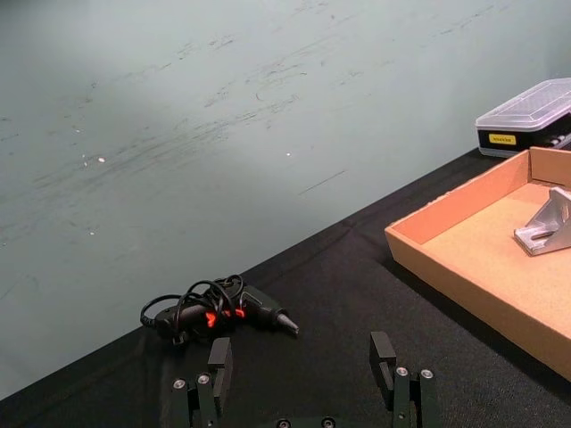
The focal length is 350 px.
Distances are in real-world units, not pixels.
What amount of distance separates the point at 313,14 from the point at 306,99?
151 mm

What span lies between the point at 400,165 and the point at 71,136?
65.9 cm

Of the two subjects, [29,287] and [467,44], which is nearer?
[29,287]

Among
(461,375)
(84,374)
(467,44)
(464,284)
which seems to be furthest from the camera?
(467,44)

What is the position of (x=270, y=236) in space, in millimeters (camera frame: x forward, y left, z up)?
(756, 35, -60)

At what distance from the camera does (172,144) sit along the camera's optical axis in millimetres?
638

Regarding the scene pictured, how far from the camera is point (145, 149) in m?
0.627

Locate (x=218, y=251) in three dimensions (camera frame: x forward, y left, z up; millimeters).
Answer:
(729, 142, -89)

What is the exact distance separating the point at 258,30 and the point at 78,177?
410 mm

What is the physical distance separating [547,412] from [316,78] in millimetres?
617

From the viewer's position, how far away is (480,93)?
2.671ft

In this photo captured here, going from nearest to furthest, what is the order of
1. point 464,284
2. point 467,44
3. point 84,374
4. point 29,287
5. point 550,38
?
point 464,284, point 84,374, point 29,287, point 467,44, point 550,38

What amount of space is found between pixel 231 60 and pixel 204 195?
25.5cm

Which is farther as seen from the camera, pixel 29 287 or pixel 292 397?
pixel 29 287

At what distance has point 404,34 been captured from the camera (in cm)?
71.1

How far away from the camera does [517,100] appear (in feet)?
1.619

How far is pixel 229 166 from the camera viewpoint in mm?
682

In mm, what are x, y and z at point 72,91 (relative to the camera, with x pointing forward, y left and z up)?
(568, 349, 191)

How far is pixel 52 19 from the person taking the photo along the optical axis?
53.2 cm

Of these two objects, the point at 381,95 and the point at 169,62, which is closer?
the point at 169,62

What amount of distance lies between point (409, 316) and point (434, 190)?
0.716ft

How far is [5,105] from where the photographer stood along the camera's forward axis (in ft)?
1.794

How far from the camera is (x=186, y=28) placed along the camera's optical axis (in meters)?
0.590
